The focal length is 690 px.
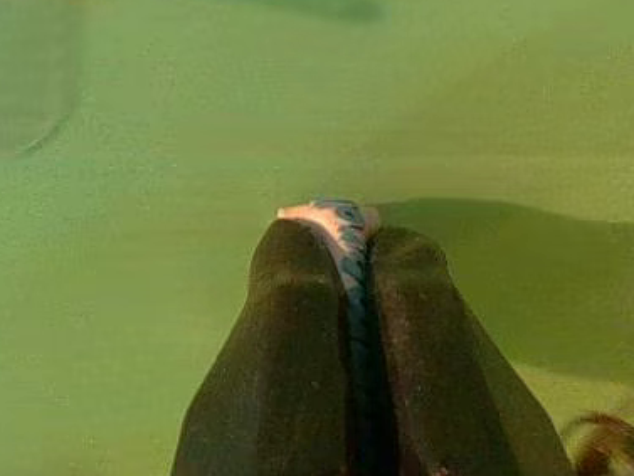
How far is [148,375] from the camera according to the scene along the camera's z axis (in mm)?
116

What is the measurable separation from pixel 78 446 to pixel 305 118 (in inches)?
2.64

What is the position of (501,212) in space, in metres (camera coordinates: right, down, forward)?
(0.035, -0.005, 0.130)

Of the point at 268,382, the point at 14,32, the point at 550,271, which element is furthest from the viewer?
the point at 550,271

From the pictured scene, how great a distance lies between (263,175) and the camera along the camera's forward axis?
0.109m

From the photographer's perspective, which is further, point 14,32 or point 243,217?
point 243,217

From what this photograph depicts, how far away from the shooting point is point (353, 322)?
8.7 centimetres

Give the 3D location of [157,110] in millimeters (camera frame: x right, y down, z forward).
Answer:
(-23, -19, 99)

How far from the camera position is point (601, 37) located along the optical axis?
0.409 ft

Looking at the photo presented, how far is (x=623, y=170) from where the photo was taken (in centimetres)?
13.9

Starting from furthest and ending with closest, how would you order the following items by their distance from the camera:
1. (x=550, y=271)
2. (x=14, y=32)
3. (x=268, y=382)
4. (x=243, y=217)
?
(x=550, y=271)
(x=243, y=217)
(x=14, y=32)
(x=268, y=382)

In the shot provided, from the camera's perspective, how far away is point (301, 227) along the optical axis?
0.340 ft

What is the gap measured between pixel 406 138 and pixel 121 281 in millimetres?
52

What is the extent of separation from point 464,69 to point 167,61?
5.0cm

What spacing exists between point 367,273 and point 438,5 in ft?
0.153

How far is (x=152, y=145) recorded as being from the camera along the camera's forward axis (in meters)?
0.101

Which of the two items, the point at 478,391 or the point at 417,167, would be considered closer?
the point at 478,391

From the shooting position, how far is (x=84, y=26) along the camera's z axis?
3.60 inches

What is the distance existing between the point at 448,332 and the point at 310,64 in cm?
5.1

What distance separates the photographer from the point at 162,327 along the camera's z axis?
11.3 cm

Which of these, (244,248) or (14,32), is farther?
(244,248)

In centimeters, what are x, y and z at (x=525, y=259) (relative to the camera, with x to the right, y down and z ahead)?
(4.1, 0.4, 13.7)
